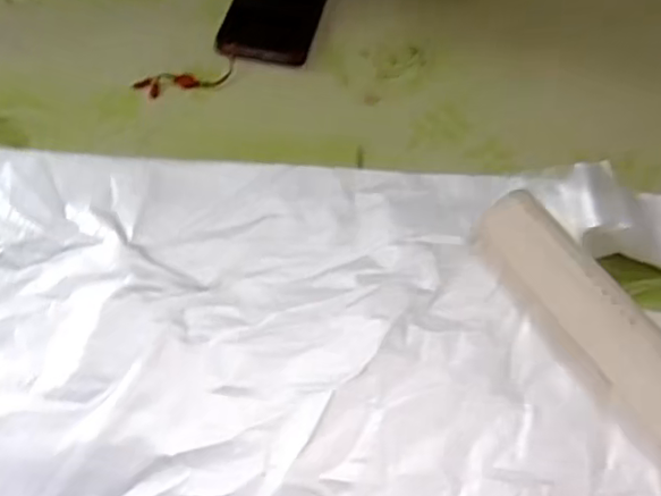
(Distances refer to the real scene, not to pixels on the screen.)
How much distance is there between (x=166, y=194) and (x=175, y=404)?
15.4 cm

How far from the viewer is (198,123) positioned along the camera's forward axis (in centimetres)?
53.0

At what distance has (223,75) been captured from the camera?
0.56 m

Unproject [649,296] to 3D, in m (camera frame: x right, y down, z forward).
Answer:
(0.208, 0.032, 0.453)

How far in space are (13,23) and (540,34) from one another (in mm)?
445

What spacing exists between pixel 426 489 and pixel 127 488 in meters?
0.16

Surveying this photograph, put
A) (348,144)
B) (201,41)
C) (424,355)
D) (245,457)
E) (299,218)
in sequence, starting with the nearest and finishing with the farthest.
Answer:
(245,457) → (424,355) → (299,218) → (348,144) → (201,41)

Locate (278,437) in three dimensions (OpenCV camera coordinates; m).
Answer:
(-0.029, 0.106, 0.379)

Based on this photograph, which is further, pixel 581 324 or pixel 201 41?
pixel 201 41

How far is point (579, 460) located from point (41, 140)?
424 mm

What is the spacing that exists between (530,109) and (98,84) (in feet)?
1.12

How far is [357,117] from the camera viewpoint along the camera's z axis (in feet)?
1.76

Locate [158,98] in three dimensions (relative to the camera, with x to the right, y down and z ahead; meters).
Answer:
(-0.136, -0.117, 0.541)

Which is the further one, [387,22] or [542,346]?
[387,22]

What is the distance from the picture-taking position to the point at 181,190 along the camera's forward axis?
474 mm

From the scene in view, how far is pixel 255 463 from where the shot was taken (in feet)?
1.22

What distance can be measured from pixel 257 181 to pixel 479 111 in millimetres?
188

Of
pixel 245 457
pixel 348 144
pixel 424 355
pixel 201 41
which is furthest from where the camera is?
pixel 201 41

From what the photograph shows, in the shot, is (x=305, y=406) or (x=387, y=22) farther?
(x=387, y=22)

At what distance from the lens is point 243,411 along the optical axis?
0.39 m

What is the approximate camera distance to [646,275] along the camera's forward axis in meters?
0.46

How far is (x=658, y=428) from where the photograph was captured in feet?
1.24

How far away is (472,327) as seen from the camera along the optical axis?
16.70 inches
